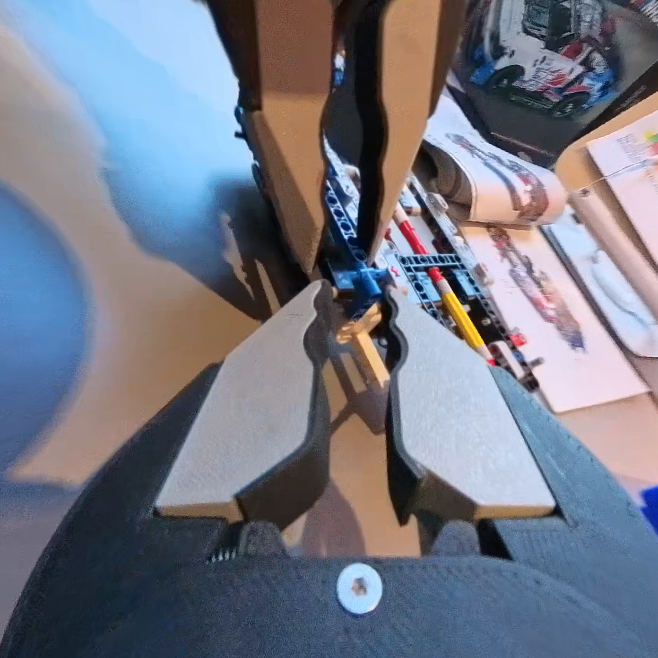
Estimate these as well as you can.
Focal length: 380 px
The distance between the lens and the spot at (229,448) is 0.075 m.
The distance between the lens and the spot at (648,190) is 0.419 m.
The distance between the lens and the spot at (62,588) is 0.056 m.
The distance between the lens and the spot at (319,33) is 0.119 m.
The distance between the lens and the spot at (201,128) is 0.271 m.
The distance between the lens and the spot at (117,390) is 0.161 m.
